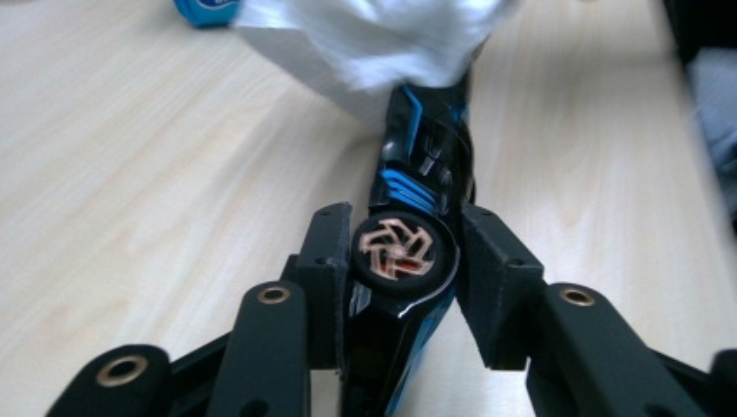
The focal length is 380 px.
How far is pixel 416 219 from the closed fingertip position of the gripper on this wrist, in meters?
0.024

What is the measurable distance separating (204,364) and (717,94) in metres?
0.301

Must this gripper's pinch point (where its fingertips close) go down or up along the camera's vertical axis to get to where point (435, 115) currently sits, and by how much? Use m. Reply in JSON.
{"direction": "up", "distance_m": 0.035}

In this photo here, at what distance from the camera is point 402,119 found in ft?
0.351

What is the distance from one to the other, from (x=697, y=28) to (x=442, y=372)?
303 millimetres

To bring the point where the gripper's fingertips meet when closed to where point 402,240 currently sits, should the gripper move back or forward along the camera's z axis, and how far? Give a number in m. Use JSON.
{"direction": "back", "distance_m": 0.026}

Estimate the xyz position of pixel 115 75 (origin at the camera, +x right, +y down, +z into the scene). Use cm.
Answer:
(-16.7, -8.8, 24.6)

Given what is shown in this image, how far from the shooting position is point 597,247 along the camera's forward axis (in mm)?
163

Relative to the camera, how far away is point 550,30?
10.80 inches

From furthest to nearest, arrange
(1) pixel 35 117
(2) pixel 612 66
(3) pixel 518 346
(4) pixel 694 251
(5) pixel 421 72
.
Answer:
(2) pixel 612 66, (1) pixel 35 117, (4) pixel 694 251, (5) pixel 421 72, (3) pixel 518 346

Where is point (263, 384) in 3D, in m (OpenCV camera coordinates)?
(-0.014, 0.023, 0.049)

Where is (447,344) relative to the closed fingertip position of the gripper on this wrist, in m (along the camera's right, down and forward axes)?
(0.019, 0.043, 0.025)

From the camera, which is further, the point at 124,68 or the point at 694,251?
the point at 124,68

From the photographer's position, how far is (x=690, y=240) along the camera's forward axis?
16.4cm

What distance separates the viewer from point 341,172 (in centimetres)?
19.2

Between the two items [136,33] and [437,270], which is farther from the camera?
[136,33]

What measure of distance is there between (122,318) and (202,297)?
31 mm

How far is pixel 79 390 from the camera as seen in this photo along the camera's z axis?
50 millimetres

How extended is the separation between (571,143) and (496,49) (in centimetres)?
9.7

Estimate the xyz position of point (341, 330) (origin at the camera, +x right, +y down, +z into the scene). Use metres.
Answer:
(-0.005, 0.024, 0.075)

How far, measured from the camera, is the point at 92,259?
0.532 feet

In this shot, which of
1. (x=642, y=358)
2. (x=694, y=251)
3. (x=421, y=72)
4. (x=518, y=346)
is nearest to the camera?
(x=642, y=358)

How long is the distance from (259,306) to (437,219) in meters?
0.047

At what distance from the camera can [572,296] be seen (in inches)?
2.69

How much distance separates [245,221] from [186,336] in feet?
0.178

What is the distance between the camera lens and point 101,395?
0.050 m
